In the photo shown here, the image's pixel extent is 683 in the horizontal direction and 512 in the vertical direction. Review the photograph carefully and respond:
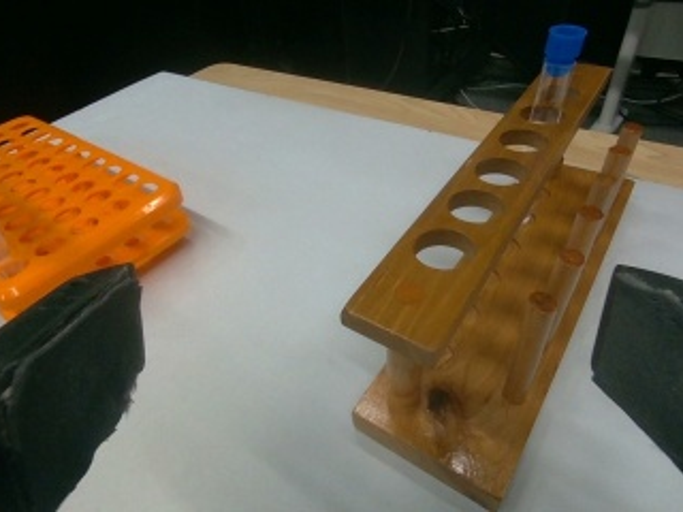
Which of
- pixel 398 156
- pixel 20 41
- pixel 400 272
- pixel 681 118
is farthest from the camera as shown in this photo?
pixel 681 118

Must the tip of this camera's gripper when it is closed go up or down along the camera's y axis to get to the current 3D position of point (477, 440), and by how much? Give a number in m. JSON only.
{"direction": "down", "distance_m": 0.069}

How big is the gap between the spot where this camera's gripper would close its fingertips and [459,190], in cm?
10.6

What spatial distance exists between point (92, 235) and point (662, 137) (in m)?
1.766

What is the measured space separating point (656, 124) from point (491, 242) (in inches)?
70.08

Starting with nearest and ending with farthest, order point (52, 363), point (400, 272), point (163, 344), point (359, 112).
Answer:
point (52, 363) → point (400, 272) → point (163, 344) → point (359, 112)

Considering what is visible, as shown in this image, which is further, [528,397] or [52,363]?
[528,397]

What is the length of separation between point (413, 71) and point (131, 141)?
4.306 feet

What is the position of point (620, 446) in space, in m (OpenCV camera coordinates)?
(0.117, 0.081, 0.200)

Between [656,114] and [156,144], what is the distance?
1.767 metres

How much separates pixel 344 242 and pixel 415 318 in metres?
0.169

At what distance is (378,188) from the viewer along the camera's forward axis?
0.358 m

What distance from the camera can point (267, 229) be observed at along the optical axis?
33.3cm

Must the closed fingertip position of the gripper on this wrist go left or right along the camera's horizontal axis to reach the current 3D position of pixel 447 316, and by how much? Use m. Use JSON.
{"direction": "right", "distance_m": 0.030}

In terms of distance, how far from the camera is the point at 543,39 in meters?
1.552

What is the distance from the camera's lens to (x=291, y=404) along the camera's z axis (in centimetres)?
22.7

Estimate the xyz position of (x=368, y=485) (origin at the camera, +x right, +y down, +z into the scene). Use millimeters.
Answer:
(11, 97, 196)

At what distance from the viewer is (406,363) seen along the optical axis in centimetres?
17.7

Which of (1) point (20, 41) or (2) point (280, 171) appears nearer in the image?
(2) point (280, 171)

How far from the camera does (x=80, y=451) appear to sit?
0.068 metres

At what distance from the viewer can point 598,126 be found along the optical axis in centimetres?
155.4

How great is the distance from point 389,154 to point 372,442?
25.2cm

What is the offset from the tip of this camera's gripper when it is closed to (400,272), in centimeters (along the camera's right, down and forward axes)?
(1.7, -0.1, 5.5)

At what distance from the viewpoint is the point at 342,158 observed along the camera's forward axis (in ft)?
1.304

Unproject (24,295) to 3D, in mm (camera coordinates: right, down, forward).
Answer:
(-169, 21, 238)

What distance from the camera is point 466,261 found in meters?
0.175

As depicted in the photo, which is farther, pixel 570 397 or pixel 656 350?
pixel 570 397
